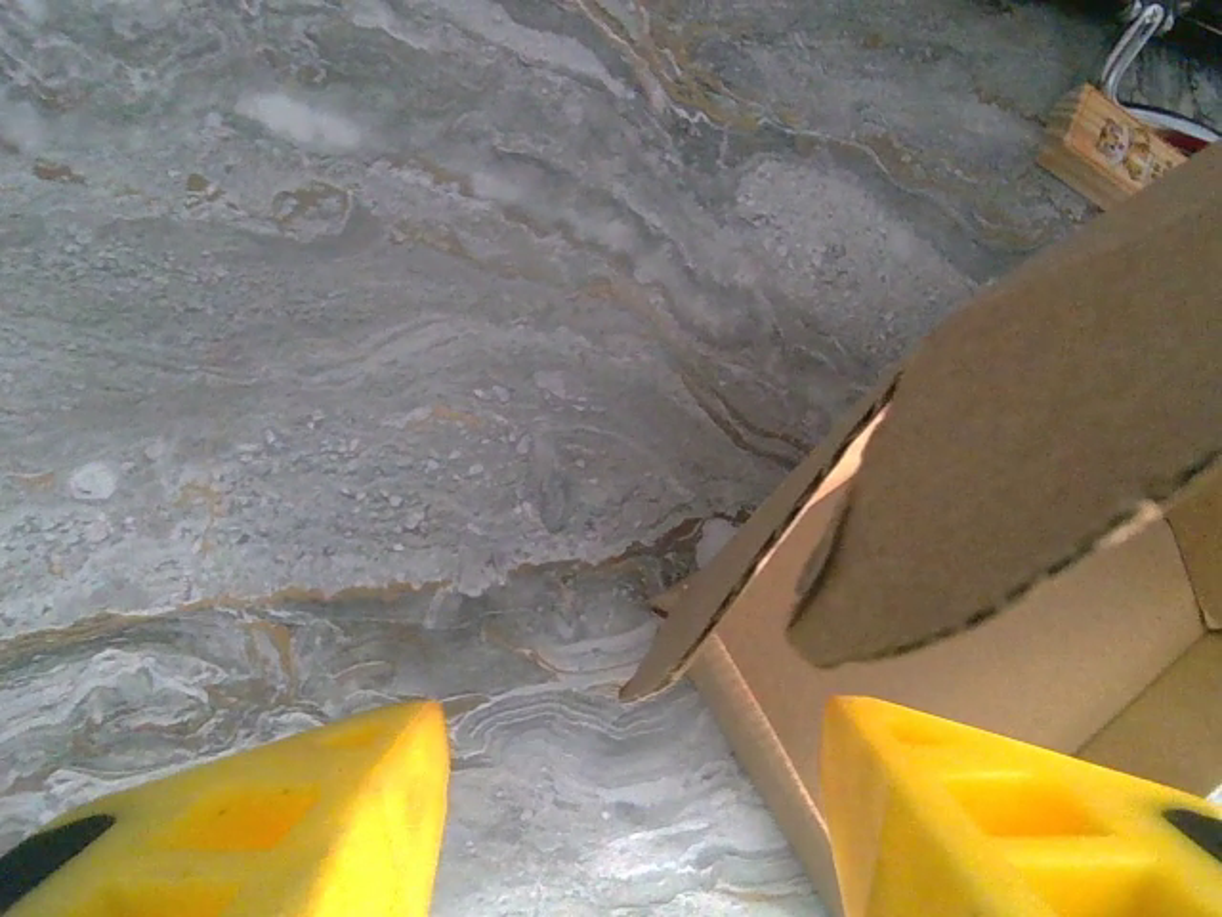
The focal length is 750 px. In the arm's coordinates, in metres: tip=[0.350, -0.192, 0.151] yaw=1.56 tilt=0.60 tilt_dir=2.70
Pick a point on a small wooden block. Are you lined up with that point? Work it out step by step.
Small wooden block: at (1100, 151)
Spot straight below the gripper: (505, 618)
Offset right in the picture ≈ 0.215 m
Offset up in the picture ≈ 0.166 m
Picture right, in the arm's axes = (cos(yaw), sin(yaw)) = (cos(1.56), sin(1.56)) = (0.011, 1.000)
Picture up, in the arm's axes = (-sin(yaw), cos(yaw)) = (-1.000, 0.011)
Move = offset right × picture right + offset up × picture up = 0.215 × (0.011, 1.000) + 0.166 × (-1.000, 0.011) = (-0.164, 0.217) m
Goal = tip + move = (0.350, -0.192) + (-0.164, 0.217) = (0.186, 0.025) m
Length of the move = √((-0.164)² + 0.217²) = 0.272 m
Lined up (within 0.02 m)? 0.272 ≥ 0.02, so no
